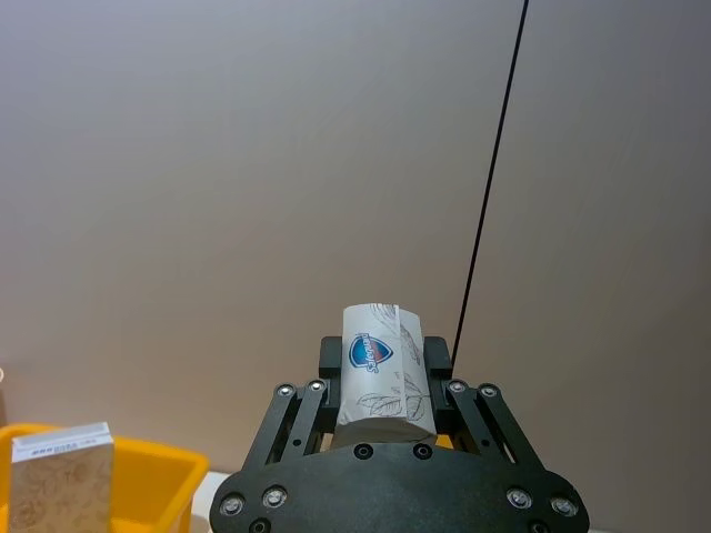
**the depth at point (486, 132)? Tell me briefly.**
41.7 centimeters, roughly.

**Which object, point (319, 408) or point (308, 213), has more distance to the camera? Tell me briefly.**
My answer is point (308, 213).

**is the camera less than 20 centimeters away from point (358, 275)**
nope

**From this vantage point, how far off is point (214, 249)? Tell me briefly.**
Close to 43.7 centimeters.

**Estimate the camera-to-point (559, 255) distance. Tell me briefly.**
Estimated at 43.5 centimeters.

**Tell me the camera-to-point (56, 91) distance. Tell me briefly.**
The depth is 41.3 centimeters.

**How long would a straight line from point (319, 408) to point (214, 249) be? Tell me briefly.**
It comes to 32.8 centimeters.

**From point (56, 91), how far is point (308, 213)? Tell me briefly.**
Estimated: 26.6 centimeters.

